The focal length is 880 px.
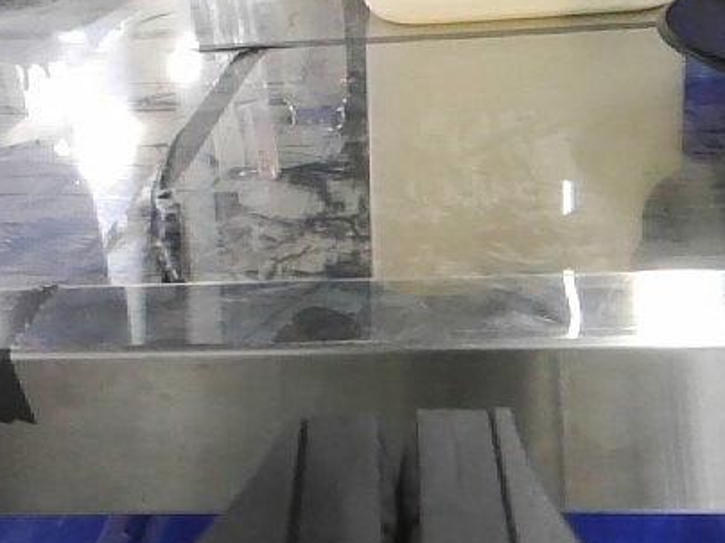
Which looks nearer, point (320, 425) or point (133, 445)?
point (320, 425)

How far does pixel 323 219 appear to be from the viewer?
1.108ft

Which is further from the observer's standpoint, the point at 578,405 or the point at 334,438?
the point at 578,405

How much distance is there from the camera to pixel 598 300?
0.805 ft

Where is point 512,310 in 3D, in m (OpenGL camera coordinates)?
(0.041, -0.011, -0.243)

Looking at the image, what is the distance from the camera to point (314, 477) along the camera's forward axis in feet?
0.322

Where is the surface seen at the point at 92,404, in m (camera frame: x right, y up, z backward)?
(-0.073, -0.036, -0.242)

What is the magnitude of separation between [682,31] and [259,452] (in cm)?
22.9

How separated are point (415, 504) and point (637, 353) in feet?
0.482

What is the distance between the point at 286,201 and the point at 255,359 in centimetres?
13.1

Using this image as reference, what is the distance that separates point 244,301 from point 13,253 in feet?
0.375

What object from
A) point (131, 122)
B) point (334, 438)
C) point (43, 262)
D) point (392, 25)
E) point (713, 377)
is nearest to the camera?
point (334, 438)

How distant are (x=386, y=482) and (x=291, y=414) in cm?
14.4

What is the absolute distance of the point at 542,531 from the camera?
88 millimetres

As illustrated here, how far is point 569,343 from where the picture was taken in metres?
0.225

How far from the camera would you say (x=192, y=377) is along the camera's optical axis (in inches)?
9.32

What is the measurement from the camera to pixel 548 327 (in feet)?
0.766

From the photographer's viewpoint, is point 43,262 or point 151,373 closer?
point 151,373

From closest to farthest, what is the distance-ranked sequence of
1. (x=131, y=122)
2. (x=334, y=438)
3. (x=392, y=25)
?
(x=334, y=438) → (x=131, y=122) → (x=392, y=25)

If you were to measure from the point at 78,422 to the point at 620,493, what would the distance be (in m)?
0.149

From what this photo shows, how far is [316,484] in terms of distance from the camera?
97 millimetres

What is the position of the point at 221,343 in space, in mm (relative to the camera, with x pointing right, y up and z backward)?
(-37, -19, -236)

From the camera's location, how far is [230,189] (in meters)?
0.367
